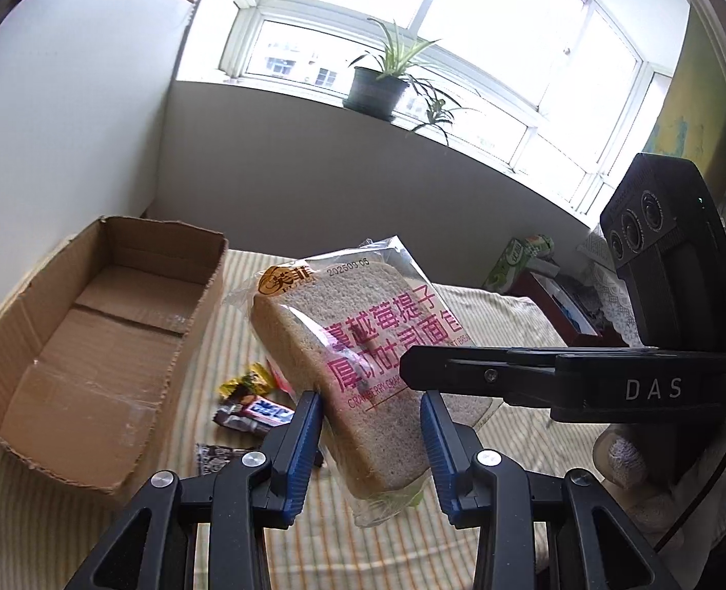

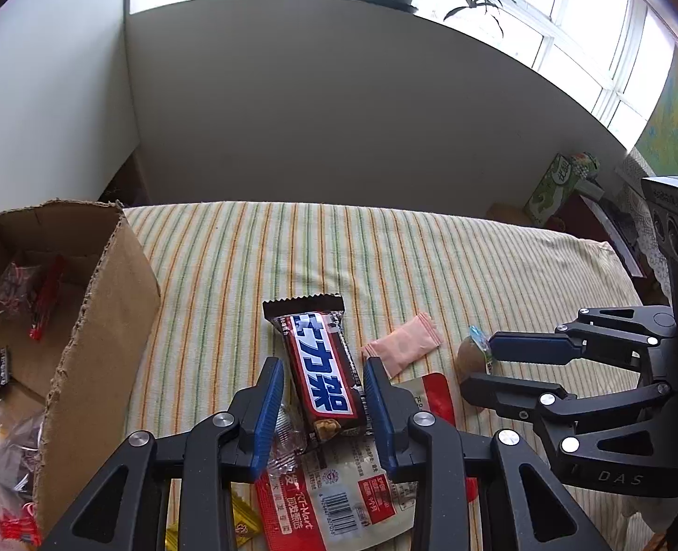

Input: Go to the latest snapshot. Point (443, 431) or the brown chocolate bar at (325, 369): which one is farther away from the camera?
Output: the brown chocolate bar at (325, 369)
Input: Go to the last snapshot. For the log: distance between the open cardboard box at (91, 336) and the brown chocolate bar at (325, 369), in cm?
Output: 9.5 cm
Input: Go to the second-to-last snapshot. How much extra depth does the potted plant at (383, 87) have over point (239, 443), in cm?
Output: 44.7 cm
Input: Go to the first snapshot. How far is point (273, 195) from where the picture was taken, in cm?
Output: 76.0 cm
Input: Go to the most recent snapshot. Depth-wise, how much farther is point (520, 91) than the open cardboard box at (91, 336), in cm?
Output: 41.6 cm
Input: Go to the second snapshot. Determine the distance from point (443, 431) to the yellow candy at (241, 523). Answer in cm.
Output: 9.1 cm
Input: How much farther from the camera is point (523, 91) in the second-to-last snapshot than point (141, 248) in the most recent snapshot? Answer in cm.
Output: 125.1 cm
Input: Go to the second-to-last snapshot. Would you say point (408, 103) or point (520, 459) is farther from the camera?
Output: point (408, 103)
